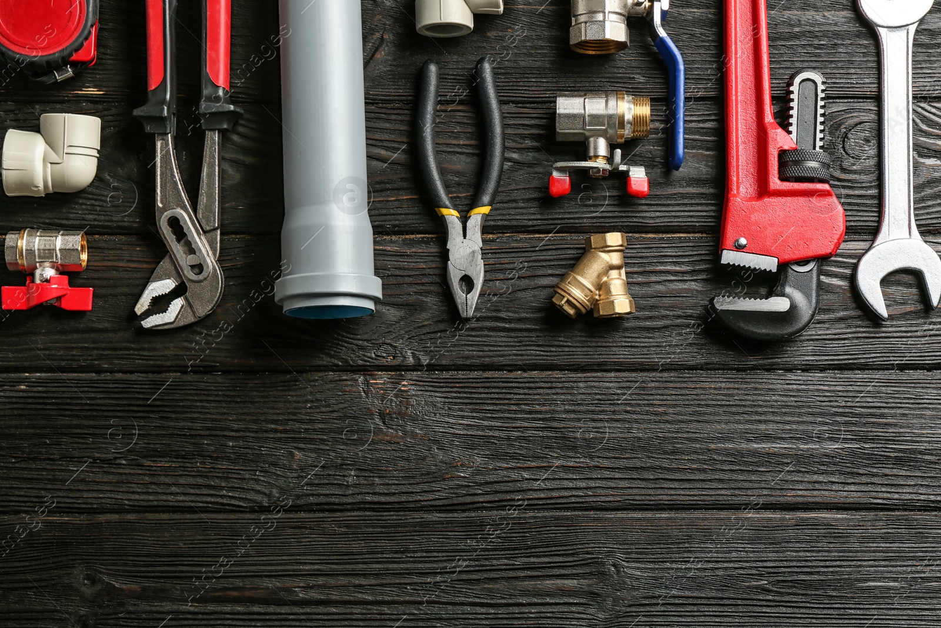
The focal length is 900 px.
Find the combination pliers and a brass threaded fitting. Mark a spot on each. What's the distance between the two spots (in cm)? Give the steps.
Combination pliers: pixel (486, 190), depth ≈ 61.1 cm
Brass threaded fitting: pixel (597, 279), depth ≈ 60.5 cm
Gap across the image ≈ 9.6 cm
Depth gap = 61.1 - 60.5 = 0.6 cm
Straight-line distance = √(gap across the image² + depth gap²) = √(9.6² + 0.6²) = 9.6 cm
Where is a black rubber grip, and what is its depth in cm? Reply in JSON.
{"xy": [487, 132], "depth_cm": 61.6}
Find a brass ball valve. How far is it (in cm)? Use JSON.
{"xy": [600, 136], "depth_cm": 61.1}
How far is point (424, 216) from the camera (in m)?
0.626
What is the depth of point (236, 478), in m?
0.612
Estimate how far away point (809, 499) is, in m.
0.617
